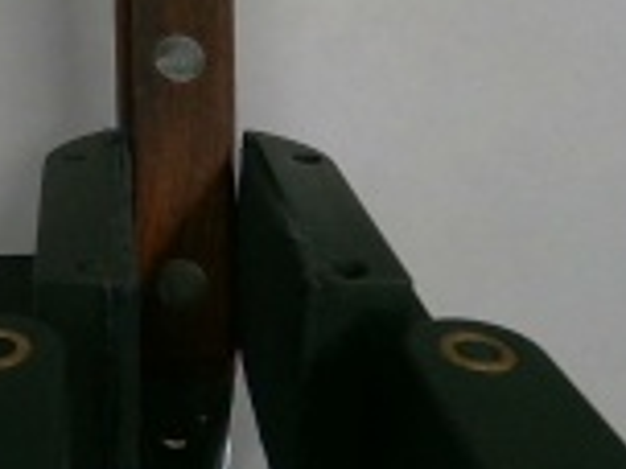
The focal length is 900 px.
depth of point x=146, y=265 In this image, the depth of point x=146, y=265 is roughly 91 mm.
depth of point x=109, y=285 In this image, the depth of point x=109, y=285 is roughly 72 mm.
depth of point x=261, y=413 In this image, the depth of point x=261, y=413 is roughly 87 mm.
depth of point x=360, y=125 In this image, the depth of point x=360, y=125 is roughly 143 mm.
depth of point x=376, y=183 In this image, the depth of point x=376, y=183 is roughly 141 mm.
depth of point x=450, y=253 In this image, the depth of point x=450, y=253 is roughly 142 mm.
